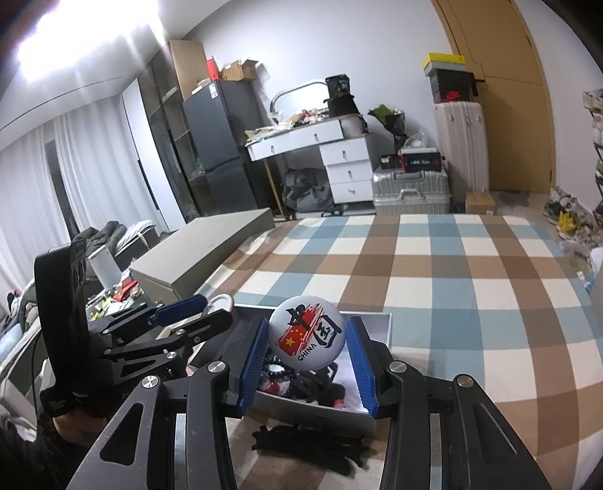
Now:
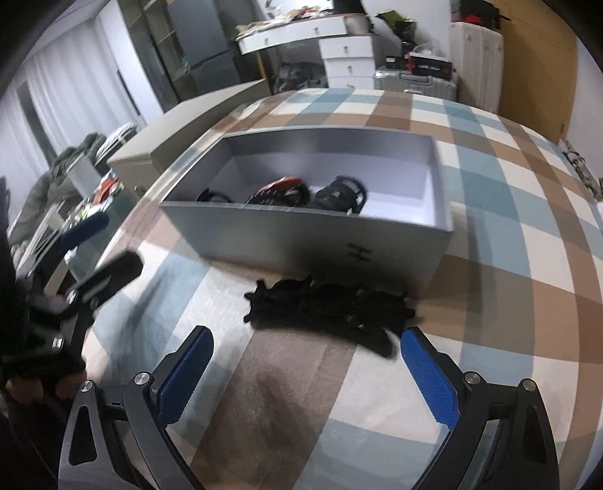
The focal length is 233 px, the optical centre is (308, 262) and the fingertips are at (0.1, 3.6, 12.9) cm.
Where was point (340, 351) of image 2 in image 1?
[315, 473]
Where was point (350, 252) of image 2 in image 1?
[319, 418]
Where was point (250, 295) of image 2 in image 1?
[256, 433]
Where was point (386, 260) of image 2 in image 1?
[342, 423]
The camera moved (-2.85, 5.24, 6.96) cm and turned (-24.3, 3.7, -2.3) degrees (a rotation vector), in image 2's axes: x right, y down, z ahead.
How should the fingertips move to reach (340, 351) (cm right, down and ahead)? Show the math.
Same point in image 1: (315, 473)
Lens distortion: significant, but it mostly cancels in the depth
Without the rotation = (315, 473) rotated by (24.3, -3.7, 2.3) degrees = (295, 337)
Disparity in x = 295 - 340 = -45 px
Pixels from centre = 295 - 308 = -13 px
Depth = (focal length * move right - pixels from centre * move ahead) / disparity = (233 * (-2.85) - (-13) * 6.96) / (-45) = (-664.05 - (-90.48)) / (-45) = -573.57 / (-45) = 12.7 cm
Right of the camera ≈ 1.9 cm
Down from the camera ≈ 5.2 cm
From the fingertips = (right, down, depth) - fingertips = (1.9, 5.2, 12.7) - (0.1, 3.6, 12.9) = (1.8, 1.6, -0.2) cm
Between the fingers? maybe
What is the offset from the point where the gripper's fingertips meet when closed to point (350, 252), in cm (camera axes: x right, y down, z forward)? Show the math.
Same point in image 1: (319, 418)
Lens distortion: significant, but it mostly cancels in the depth
Without the rotation = (319, 418) rotated by (24.3, -3.7, 2.3) degrees = (300, 301)
Disparity in x = 300 - 350 = -50 px
Pixels from centre = 300 - 308 = -8 px
Depth = (focal length * move right - pixels from centre * move ahead) / disparity = (233 * (-2.85) - (-8) * 6.96) / (-50) = (-664.05 - (-55.68)) / (-50) = -608.37 / (-50) = 12.2 cm
Right of the camera = (x - centre x) * depth / focal length = (350 - 308) * 12.2 / 233 = 2.2 cm
Down from the camera = (y - centre y) * depth / focal length = (252 - 262) * 12.2 / 233 = -0.5 cm
From the fingertips = (right, down, depth) - fingertips = (2.2, -0.5, 12.2) - (0.1, 3.6, 12.9) = (2.1, -4.1, -0.7) cm
Between the fingers? no
